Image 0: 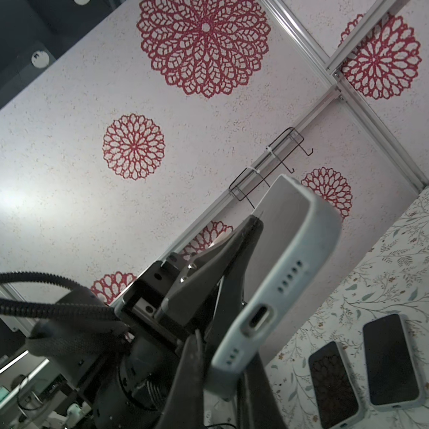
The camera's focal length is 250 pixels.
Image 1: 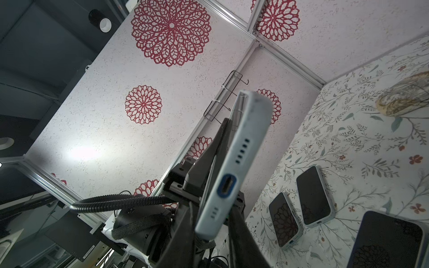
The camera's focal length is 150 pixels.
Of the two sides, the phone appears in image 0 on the right.
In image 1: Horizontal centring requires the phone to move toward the left.
